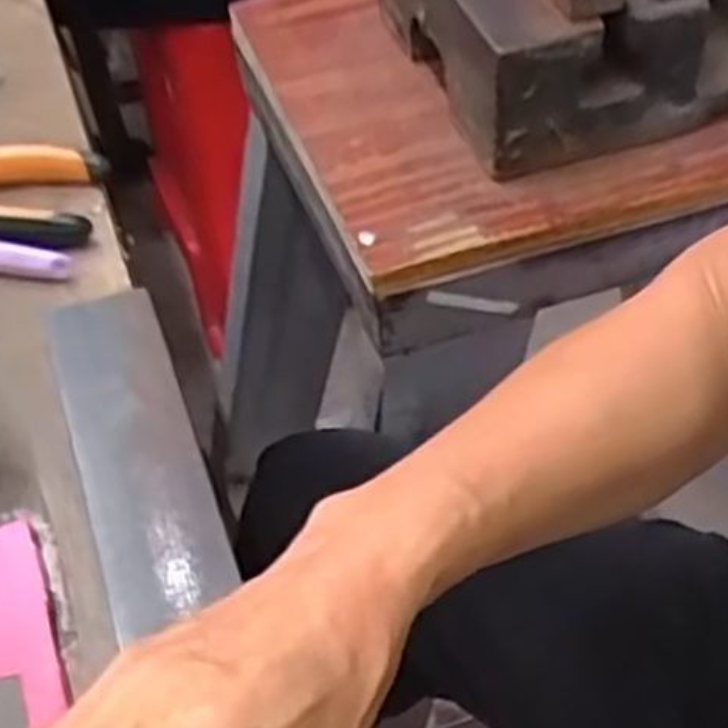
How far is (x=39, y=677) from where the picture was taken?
0.355m

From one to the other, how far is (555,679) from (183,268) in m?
1.065

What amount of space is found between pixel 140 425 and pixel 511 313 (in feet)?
0.840

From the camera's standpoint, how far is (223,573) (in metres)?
0.386

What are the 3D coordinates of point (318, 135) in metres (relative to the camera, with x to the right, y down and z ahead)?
(-0.024, -0.131, 0.636)

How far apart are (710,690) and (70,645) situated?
1.165 feet

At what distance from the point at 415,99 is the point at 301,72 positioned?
3.36 inches

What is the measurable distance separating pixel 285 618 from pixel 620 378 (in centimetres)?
15.1

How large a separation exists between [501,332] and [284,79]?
0.723 ft

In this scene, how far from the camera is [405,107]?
2.166ft

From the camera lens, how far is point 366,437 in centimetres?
62.4

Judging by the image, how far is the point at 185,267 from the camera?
150.2 cm

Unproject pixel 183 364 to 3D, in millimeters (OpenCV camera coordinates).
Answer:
(-250, 11, 1473)

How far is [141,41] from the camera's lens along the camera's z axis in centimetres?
124.3

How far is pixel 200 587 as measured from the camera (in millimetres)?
382

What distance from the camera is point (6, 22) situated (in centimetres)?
67.6

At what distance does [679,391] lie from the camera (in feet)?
1.171

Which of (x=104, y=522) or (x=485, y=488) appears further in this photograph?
(x=104, y=522)

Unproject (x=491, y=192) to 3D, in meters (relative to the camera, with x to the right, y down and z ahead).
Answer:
(0.076, -0.095, 0.596)
